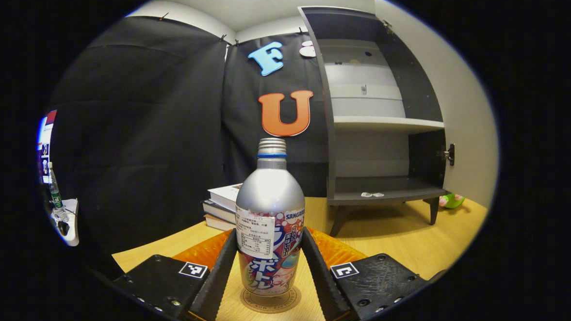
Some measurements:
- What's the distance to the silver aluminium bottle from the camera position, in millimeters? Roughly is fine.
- Around 96 mm.
